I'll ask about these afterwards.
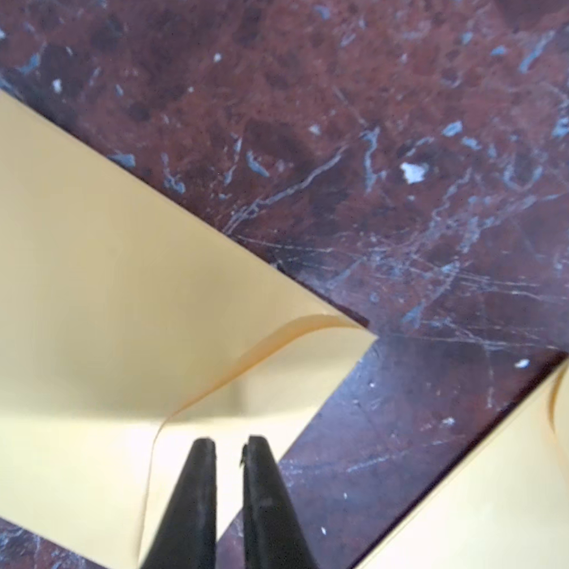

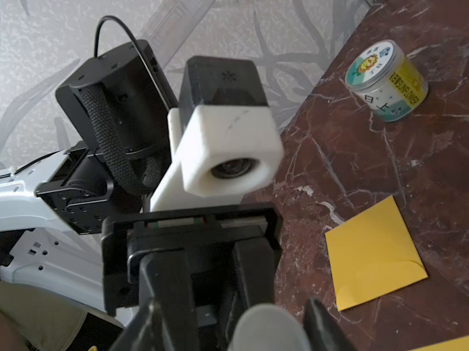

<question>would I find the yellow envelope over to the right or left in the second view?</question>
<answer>right</answer>
